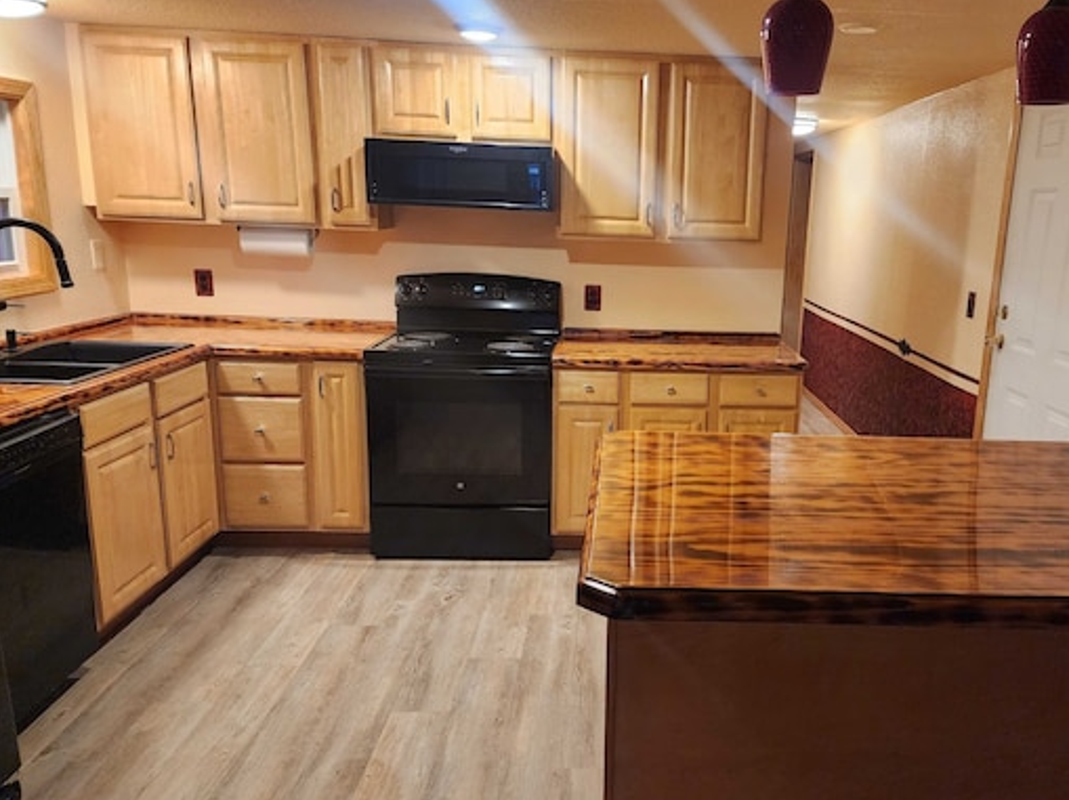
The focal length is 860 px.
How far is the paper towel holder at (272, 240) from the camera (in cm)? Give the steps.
Opposite edges: (238, 239), (314, 243)
Physical span ≈ 33.0 cm
Apparent span = √((314 − 238)² + (243 − 239)²) = 76 px
Depth = focal length × physical span / apparent span = 860 × 33.0 / 76 = 373.4 cm
